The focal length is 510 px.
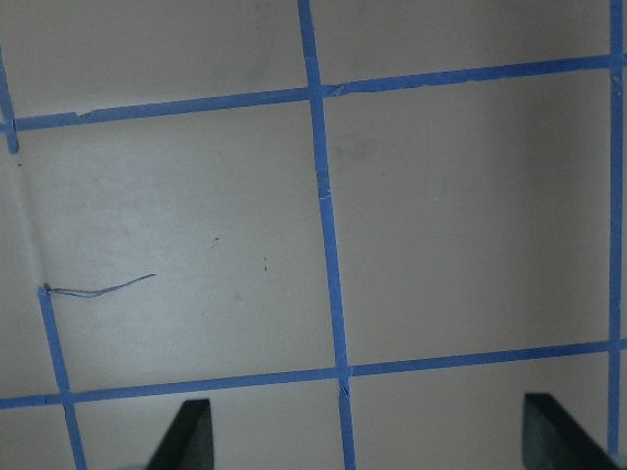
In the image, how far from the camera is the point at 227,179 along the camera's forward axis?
419 millimetres

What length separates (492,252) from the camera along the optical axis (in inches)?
16.82

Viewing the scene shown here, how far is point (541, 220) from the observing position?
420 mm

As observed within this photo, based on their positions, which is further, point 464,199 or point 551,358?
point 551,358

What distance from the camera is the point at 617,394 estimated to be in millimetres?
453

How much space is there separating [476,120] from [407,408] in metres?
0.26

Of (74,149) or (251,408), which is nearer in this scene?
(74,149)

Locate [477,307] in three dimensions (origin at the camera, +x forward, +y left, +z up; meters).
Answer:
(0.438, -0.142, -0.063)

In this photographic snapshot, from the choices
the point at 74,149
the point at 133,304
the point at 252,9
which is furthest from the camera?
the point at 133,304

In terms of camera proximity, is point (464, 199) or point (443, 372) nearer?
point (464, 199)

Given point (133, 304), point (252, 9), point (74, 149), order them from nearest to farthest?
point (252, 9) → point (74, 149) → point (133, 304)

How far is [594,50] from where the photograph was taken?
389 mm

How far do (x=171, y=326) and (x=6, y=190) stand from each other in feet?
0.57

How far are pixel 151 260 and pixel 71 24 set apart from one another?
0.642 ft

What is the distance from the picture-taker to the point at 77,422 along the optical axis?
0.47 m

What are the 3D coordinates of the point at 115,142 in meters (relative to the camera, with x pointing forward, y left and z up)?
(0.414, 0.160, 0.075)

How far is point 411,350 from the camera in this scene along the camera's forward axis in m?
0.45

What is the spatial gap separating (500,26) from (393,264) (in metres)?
0.21

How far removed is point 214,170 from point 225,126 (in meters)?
0.04

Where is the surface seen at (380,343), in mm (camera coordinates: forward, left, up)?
(448, -59, -96)

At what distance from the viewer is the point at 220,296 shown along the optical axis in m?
0.44

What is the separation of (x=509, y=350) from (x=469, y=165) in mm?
169

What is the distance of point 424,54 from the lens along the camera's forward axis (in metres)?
0.39
